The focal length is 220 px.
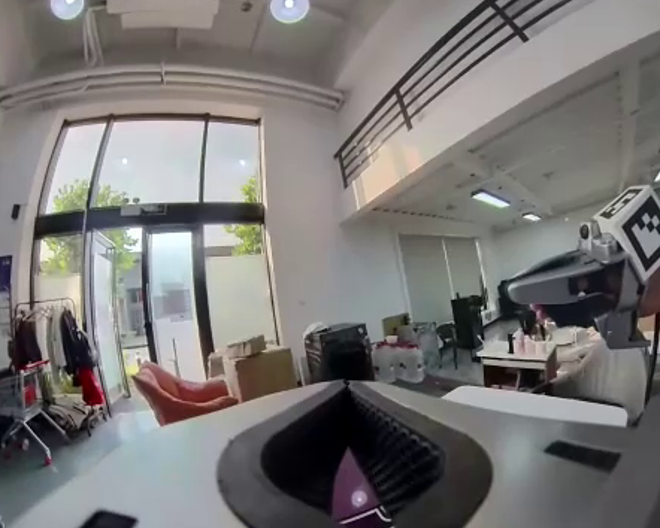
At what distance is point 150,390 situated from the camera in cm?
109.5

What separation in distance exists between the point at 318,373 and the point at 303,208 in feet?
7.944

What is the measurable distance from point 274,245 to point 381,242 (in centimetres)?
194.5

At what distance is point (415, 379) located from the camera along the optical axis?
102.96 inches

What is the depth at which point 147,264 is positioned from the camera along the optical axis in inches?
101.77

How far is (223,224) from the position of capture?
316.2cm

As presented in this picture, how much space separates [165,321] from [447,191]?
15.283ft

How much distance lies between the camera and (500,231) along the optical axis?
5.487m

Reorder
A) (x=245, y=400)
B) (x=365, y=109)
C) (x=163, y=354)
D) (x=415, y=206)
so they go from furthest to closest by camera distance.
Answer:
(x=415, y=206) > (x=365, y=109) > (x=163, y=354) > (x=245, y=400)

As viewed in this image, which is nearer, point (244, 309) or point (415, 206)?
point (244, 309)

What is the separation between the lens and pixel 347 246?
370.4cm

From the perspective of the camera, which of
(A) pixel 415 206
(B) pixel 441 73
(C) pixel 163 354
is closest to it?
(B) pixel 441 73

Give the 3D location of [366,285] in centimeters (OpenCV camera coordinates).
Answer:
(61.0, 36.3, 371.9)

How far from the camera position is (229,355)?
185.0 centimetres

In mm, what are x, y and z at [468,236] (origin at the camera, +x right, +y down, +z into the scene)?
(3735, -781, 5477)

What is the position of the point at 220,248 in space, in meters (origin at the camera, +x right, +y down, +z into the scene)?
(-1.576, -0.232, 3.091)

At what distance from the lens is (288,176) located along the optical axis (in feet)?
11.509

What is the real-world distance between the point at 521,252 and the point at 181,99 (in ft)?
27.046

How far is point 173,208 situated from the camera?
9.299 feet

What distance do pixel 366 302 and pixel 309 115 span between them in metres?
3.650

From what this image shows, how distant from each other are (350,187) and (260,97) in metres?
2.380

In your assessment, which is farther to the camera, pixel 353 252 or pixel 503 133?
pixel 353 252

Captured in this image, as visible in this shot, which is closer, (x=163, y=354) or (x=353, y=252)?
(x=163, y=354)
